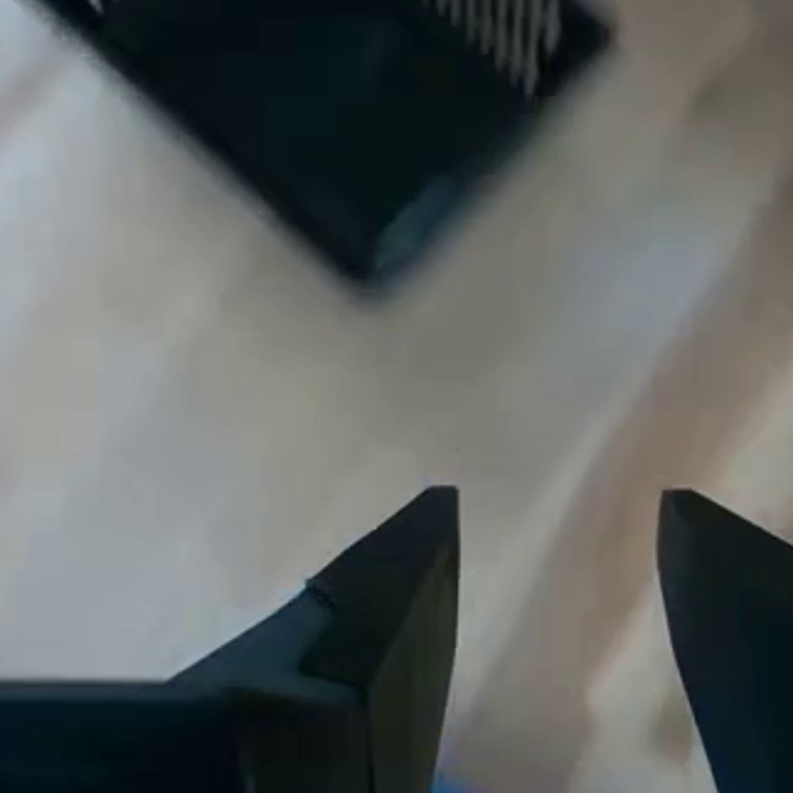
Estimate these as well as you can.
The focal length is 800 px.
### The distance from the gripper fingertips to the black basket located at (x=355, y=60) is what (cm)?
22.5

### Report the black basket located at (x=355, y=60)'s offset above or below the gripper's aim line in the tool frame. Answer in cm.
6.9 up

